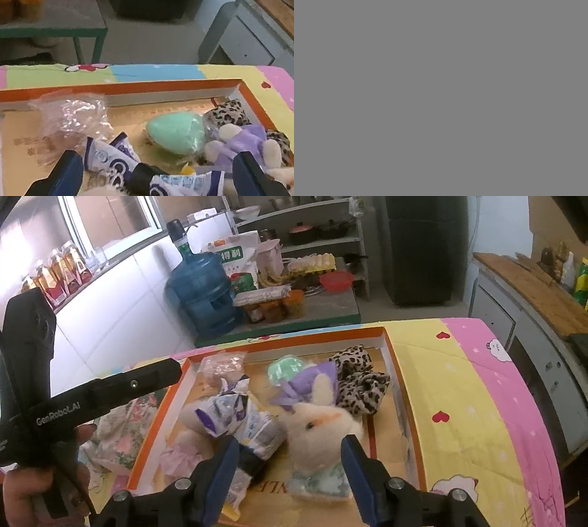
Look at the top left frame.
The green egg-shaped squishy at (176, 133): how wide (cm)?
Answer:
Roughly 5.1 centimeters.
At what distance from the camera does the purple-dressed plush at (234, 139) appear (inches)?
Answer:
Roughly 8.7 inches.
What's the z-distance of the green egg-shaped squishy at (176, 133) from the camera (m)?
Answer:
Roughly 0.233 meters.
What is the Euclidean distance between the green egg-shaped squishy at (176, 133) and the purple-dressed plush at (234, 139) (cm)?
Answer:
Roughly 5.2 centimeters.
